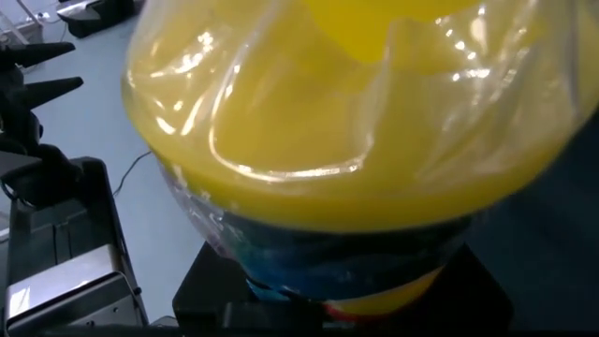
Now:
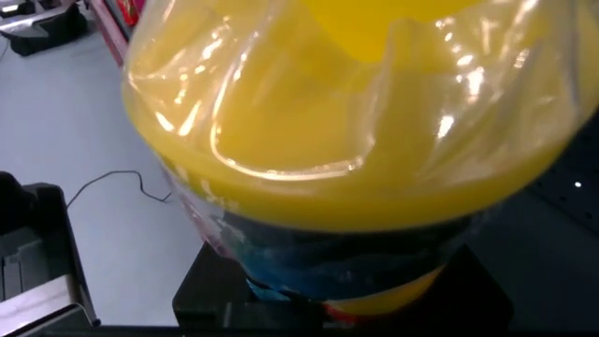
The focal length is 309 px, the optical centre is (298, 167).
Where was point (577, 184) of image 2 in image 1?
out of view
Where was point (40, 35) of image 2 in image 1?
[93, 17]
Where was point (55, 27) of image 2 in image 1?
[106, 9]
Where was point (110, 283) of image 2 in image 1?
[161, 250]
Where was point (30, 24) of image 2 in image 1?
[84, 7]
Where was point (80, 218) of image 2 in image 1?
[133, 190]
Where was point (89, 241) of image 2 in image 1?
[141, 211]
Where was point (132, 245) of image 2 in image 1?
[180, 217]
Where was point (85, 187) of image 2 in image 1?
[136, 162]
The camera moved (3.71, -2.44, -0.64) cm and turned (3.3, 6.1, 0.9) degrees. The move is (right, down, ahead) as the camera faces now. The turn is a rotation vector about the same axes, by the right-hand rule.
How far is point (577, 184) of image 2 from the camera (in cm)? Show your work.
In image 1: out of view, so can't triangulate
Depth ≈ 29.5 cm
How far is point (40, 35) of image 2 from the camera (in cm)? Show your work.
In image 1: (93, 17)
Lens distortion: small
Corrected for the turn = (93, 17) rotated by (-3.3, -6.1, -0.9) degrees = (46, 31)
Disparity in x = 46 - 40 = 6 px, too small to triangulate
Depth ≈ 183.9 cm
